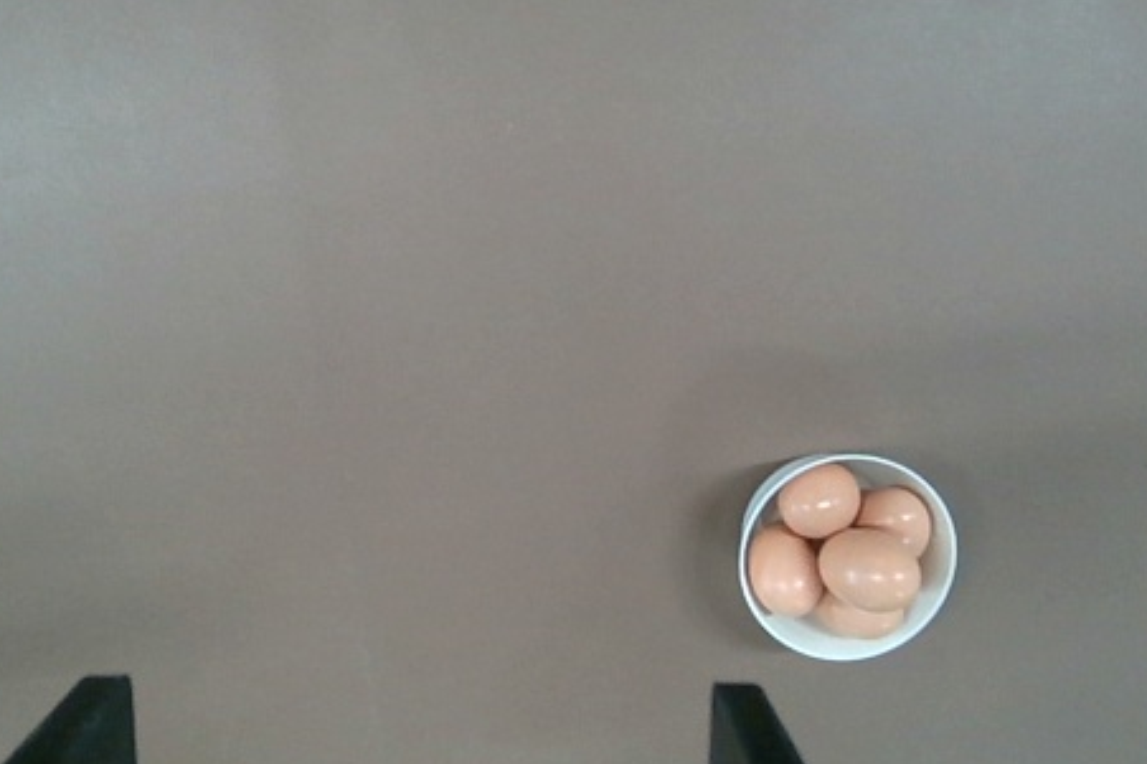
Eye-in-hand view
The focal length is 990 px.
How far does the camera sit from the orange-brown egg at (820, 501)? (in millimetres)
Approximately 525 millimetres.
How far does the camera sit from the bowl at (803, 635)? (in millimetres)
Approximately 541 millimetres.
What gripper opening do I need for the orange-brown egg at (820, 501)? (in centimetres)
Approximately 4.4 centimetres.
